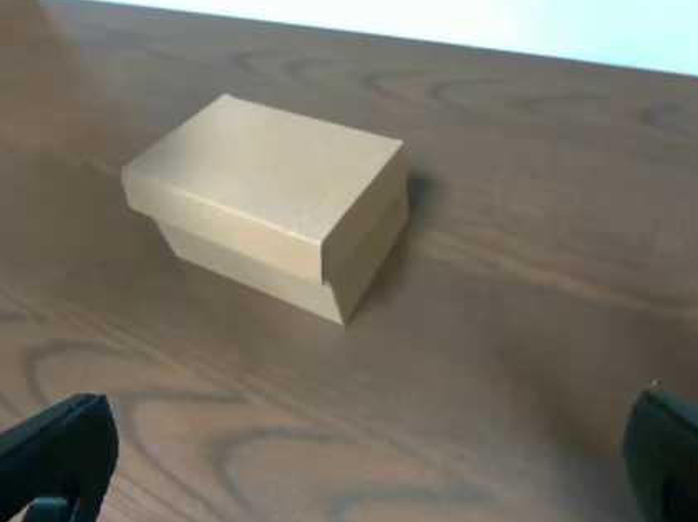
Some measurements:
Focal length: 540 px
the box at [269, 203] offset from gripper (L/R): left by 2.9 in
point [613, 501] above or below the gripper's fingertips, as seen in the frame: below
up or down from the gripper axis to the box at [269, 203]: down
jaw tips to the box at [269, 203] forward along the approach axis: 12.0 in
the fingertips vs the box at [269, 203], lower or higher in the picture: lower
